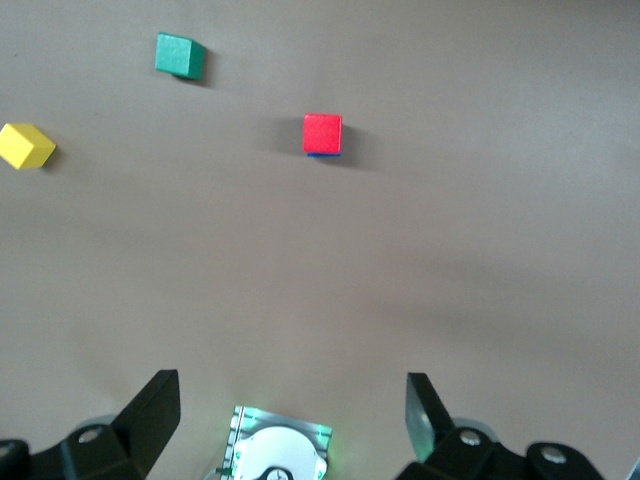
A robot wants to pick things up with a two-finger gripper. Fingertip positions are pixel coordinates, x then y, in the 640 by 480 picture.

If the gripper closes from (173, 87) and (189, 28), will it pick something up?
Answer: Yes

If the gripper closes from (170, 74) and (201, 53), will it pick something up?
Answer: No

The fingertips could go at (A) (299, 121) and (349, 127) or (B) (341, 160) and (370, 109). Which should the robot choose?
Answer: A

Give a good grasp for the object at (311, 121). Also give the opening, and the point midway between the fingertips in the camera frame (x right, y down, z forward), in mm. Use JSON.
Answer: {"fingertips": [[299, 134], [348, 135]], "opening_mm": 72, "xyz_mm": [2, -155, 564]}

